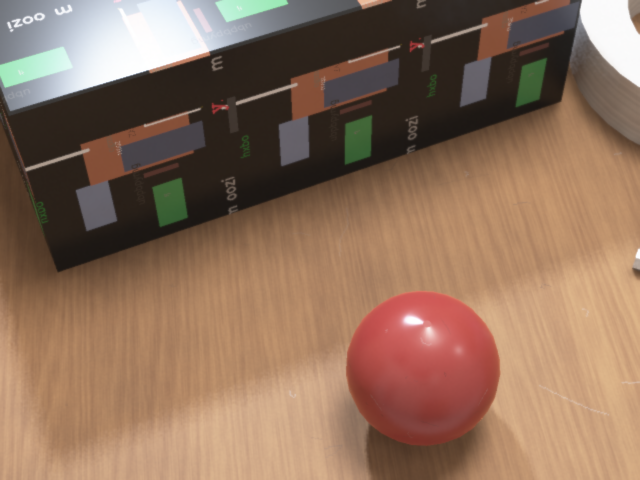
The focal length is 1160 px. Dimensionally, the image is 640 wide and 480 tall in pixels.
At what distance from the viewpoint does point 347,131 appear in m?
0.381

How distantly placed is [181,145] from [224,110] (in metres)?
0.017

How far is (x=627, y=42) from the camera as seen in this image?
0.403 m

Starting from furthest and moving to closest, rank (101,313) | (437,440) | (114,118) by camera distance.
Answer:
(101,313) > (114,118) > (437,440)

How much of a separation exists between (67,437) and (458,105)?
6.65 inches

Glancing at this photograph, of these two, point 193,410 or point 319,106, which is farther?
point 319,106

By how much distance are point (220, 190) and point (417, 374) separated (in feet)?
0.349

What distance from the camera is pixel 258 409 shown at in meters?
0.341

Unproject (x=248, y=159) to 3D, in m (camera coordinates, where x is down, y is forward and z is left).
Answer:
(-0.026, 0.371, 0.023)

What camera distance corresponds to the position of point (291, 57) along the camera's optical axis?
34.6 cm

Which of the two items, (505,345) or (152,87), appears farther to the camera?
(505,345)

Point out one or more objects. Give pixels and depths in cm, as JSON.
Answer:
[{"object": "ball", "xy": [423, 368], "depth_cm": 30.2}]

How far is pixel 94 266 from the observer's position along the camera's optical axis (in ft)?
1.230

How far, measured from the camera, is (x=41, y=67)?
1.076ft

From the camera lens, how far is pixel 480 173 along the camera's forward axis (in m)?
0.398

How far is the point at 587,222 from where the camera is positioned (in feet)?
1.259

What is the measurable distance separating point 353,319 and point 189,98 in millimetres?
85

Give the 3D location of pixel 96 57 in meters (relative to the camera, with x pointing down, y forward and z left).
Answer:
(-0.052, 0.330, 0.064)
